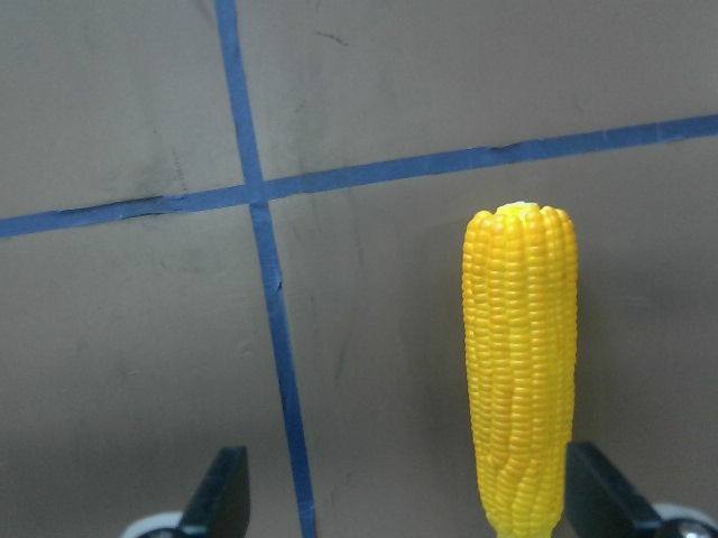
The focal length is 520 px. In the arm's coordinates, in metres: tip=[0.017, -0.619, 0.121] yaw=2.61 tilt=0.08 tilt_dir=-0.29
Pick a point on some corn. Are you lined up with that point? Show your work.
Corn: pixel (519, 275)
Going straight down, the gripper lands at: (402, 351)
Gap right in the picture ~ 0.050 m
Gap up in the picture ~ 0.047 m
Picture right, in the arm's axes = (cos(yaw), sin(yaw)) = (cos(2.61), sin(2.61)) = (-0.862, 0.507)
Picture up, in the arm's axes = (-sin(yaw), cos(yaw)) = (-0.507, -0.862)
Move = gap right * picture right + gap up * picture up = 0.050 * (-0.862, 0.507) + 0.047 * (-0.507, -0.862) = (-0.067, -0.015) m
Goal = tip + move = (0.017, -0.619) + (-0.067, -0.015) = (-0.050, -0.634) m
Distance to move = sqrt((-0.067)**2 + (-0.015)**2) = 0.069 m
Lined up (within 0.02 m)? 0.069 >= 0.02, so no
